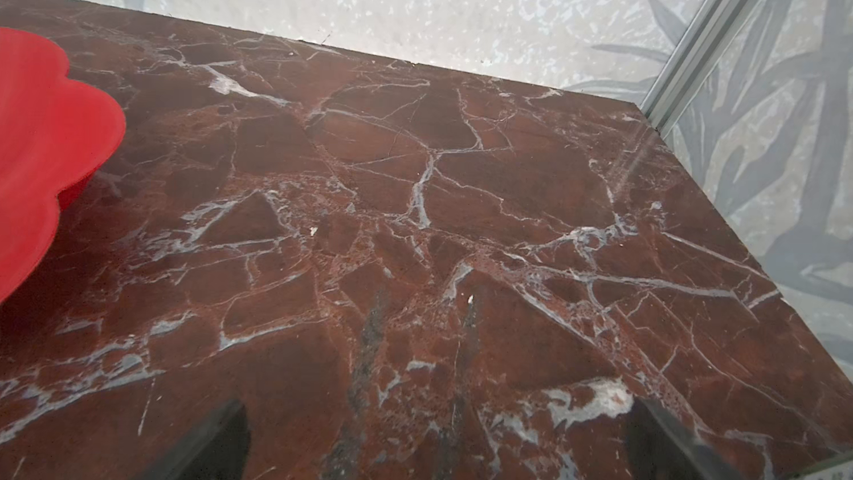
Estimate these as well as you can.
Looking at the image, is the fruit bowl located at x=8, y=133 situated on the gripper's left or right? left
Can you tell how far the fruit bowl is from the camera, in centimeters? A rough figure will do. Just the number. 21
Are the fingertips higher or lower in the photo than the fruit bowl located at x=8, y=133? lower
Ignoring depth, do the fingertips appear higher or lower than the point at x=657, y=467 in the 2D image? higher
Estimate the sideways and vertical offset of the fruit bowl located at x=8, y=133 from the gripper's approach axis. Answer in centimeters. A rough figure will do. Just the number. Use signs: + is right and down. [-23, -2]
